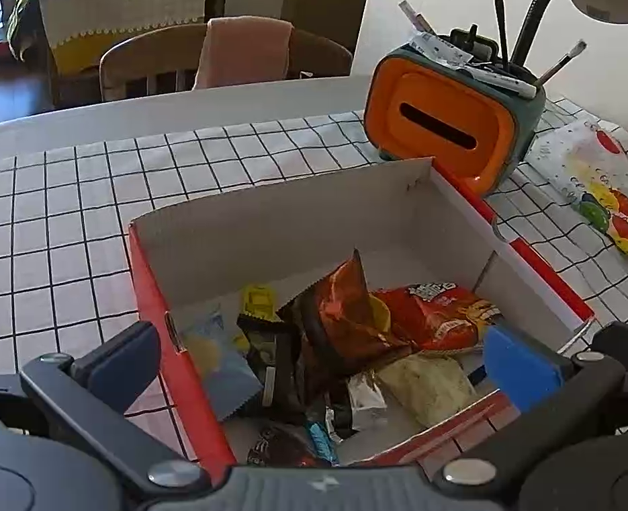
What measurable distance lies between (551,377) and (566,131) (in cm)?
71.1

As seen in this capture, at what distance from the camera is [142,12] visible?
67.70 inches

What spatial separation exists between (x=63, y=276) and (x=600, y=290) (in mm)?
567

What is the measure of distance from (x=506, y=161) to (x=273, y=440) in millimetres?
378

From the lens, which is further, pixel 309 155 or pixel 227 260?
pixel 309 155

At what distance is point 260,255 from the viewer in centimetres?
42.4

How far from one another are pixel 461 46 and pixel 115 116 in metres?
0.46

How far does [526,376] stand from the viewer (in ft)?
0.36

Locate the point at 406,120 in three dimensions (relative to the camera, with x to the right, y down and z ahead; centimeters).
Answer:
(10.9, -15.8, 57.1)

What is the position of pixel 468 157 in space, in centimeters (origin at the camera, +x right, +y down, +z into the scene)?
(17.6, -10.9, 54.6)

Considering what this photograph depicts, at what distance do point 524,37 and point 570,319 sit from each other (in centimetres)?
55.2

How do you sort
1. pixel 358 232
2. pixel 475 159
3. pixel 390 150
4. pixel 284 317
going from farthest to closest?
pixel 390 150 → pixel 475 159 → pixel 358 232 → pixel 284 317

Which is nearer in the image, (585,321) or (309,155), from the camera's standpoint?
(585,321)

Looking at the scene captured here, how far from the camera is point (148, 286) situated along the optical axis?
0.31m

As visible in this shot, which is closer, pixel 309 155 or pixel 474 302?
pixel 474 302

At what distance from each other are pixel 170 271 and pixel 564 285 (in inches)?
12.05

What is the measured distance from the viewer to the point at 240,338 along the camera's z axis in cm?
39.4

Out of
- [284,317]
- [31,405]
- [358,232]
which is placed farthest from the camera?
[358,232]

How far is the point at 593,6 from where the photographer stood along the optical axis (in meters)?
0.50

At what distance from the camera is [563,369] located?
9.5 centimetres

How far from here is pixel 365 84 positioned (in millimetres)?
779

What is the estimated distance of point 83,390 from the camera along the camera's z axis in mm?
83

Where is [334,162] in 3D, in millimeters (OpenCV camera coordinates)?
(25, -113, 607)
